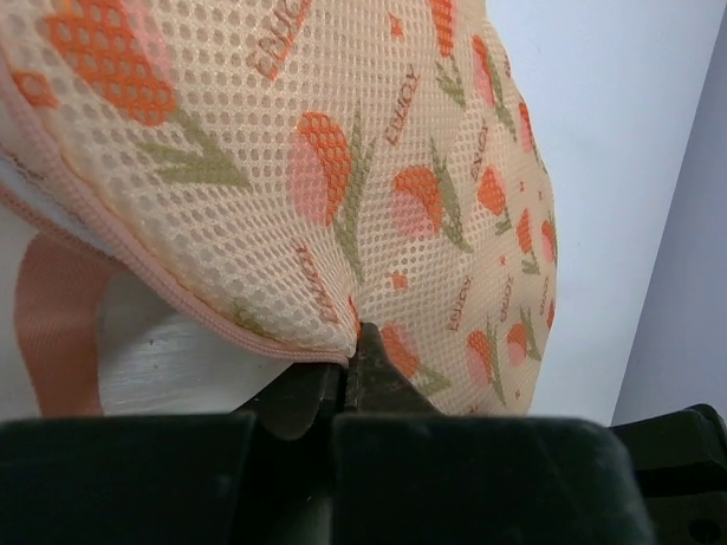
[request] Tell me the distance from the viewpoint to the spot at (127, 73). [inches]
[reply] I'd estimate 3.2 in.
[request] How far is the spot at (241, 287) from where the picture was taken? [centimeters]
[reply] Its depth is about 9.6 cm.
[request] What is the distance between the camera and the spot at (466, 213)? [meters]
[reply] Maybe 0.183 m.
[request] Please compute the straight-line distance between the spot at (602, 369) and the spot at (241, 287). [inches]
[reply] That's roughly 21.4 in.
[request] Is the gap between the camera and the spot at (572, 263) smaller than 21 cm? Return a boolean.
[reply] False
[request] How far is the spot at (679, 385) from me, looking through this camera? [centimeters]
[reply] Estimated at 60.4 cm.
